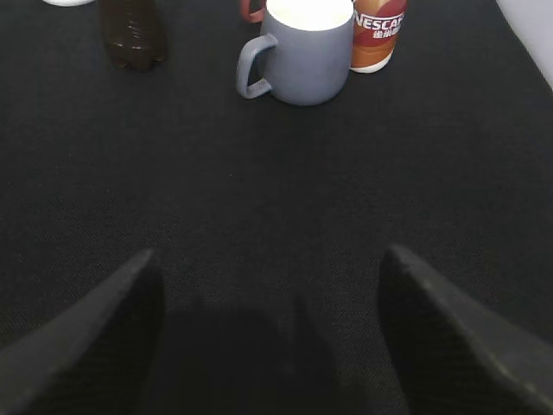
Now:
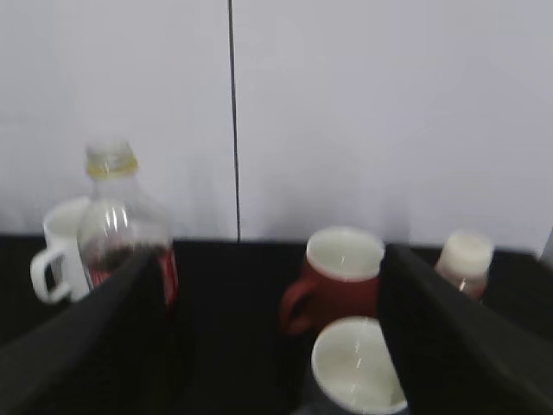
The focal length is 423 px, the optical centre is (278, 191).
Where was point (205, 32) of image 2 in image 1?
out of view
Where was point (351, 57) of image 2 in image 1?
out of view
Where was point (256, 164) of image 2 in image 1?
out of view
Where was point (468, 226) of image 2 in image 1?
out of view
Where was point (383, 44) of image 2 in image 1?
out of view
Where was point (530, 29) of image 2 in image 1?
out of view
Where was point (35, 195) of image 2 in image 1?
out of view
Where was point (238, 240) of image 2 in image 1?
out of view
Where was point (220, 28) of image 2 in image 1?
out of view
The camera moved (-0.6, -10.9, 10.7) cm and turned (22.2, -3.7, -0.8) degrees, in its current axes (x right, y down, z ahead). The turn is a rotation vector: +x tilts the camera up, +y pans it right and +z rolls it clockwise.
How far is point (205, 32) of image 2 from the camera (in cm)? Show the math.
Match in image 1: out of view, so can't triangulate
Depth by eye ≈ 48.8 cm
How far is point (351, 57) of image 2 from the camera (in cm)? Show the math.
Match in image 1: out of view, so can't triangulate
Depth by eye ≈ 49.7 cm
